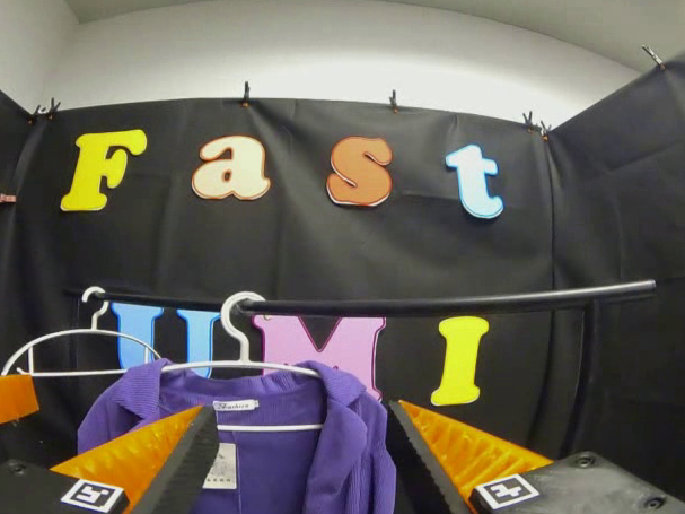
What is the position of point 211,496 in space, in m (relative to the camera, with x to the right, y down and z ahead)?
(-0.159, 0.367, 0.356)

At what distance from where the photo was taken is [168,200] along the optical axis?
3.004ft

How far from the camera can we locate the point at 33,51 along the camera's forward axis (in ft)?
3.322

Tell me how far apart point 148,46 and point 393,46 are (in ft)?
4.234

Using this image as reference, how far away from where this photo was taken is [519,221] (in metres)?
1.105

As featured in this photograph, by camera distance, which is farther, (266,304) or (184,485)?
(266,304)

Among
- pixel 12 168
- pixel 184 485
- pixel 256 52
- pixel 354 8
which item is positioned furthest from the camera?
pixel 354 8

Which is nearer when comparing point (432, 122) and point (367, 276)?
point (367, 276)

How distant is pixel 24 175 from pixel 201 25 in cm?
131.7

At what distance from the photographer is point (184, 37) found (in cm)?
140.3

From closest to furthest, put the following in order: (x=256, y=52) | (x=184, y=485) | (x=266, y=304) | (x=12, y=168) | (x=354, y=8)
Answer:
(x=184, y=485)
(x=266, y=304)
(x=12, y=168)
(x=256, y=52)
(x=354, y=8)

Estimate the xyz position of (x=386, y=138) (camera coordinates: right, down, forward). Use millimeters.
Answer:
(149, -427, 1097)

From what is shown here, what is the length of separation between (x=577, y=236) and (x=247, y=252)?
42.05 inches

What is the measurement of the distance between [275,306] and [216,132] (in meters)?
0.840

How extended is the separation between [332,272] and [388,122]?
1.985 ft

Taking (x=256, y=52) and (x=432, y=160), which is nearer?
(x=432, y=160)

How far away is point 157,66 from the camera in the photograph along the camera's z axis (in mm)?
1331

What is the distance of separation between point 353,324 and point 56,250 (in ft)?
2.913

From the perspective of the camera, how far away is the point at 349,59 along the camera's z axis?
150.8 centimetres

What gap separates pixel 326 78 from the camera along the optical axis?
4.744 ft

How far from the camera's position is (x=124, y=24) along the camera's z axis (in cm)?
137.8

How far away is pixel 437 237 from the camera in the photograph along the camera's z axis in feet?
3.383

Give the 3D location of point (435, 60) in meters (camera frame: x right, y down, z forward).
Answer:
(0.531, -1.171, 1.622)
